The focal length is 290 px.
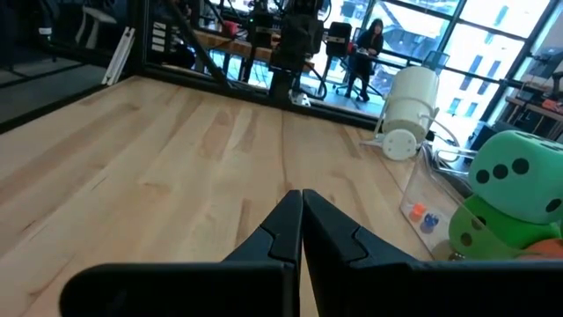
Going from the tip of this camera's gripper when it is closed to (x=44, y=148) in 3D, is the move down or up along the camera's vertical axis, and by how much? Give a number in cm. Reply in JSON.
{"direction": "up", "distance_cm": 3.1}

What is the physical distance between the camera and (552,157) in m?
0.28

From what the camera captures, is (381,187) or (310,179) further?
(381,187)

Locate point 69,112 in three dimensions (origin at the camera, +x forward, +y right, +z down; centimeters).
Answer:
(45.9, -33.7, -7.4)

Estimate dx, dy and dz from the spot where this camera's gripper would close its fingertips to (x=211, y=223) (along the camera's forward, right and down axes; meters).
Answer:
(0.208, -0.085, 0.053)

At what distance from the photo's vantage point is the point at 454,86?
4.09 meters

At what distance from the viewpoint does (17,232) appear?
9.75 inches

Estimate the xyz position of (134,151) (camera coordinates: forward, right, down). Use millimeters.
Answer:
(406, -205, -10)

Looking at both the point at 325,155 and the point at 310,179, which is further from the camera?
the point at 325,155

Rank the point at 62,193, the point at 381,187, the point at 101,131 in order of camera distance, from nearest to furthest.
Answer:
the point at 62,193 < the point at 101,131 < the point at 381,187

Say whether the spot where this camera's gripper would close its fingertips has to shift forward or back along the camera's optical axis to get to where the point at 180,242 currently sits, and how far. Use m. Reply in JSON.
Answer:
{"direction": "forward", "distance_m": 0.173}

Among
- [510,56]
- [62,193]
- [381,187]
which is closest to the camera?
[62,193]

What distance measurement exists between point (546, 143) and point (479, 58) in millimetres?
4595

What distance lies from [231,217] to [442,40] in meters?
4.59

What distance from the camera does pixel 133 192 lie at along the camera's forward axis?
0.33 m

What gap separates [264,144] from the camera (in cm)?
52.7

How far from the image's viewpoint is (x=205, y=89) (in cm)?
72.3

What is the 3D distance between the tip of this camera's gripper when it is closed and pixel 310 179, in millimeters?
351

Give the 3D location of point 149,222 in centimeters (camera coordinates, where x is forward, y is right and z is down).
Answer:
(29.6, -13.3, 6.6)

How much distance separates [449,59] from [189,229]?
4681mm

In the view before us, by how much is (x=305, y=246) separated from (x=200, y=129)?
1.490 feet

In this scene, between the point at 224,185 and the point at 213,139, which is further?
the point at 213,139

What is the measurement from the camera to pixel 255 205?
363 millimetres

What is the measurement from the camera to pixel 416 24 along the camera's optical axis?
389.8 cm

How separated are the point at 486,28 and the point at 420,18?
2.804ft

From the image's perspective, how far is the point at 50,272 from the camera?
0.22 metres

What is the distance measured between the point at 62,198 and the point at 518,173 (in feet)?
1.56
